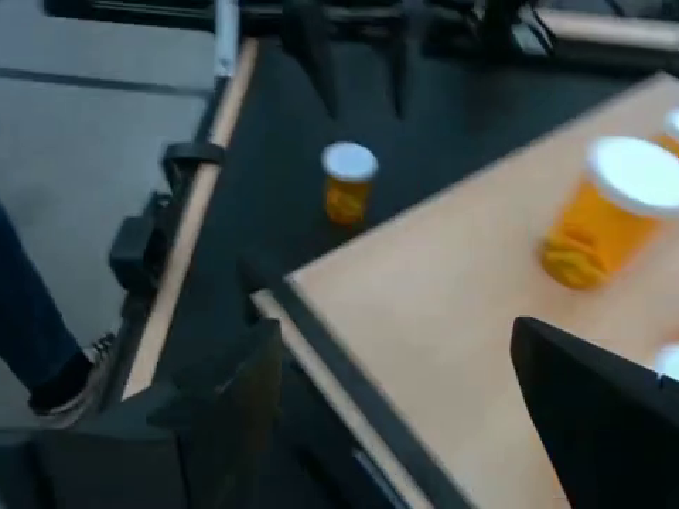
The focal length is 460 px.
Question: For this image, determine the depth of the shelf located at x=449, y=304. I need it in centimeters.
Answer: ~22.3 centimeters

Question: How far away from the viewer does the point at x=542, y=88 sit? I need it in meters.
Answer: ~0.623 meters

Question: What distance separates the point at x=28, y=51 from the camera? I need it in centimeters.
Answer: ~213.9 centimeters

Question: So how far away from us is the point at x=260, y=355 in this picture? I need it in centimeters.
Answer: ~8.8 centimeters

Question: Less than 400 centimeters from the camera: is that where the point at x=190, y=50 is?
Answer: yes

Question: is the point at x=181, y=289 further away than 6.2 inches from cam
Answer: yes

